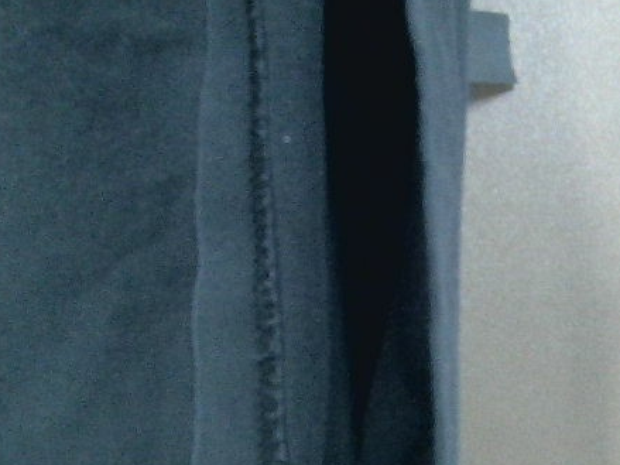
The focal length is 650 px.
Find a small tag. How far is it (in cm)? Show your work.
Pixel: (490, 67)
Endpoints: (492, 13), (492, 84)
Apparent size = 84 - 13 = 71 px
True size ≈ 1.6 cm
Depth = focal length × true size / apparent size = 650 × 1.6 / 71 = 14.6 cm
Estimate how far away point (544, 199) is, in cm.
15.0
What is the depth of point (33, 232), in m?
0.144
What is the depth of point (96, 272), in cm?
14.7
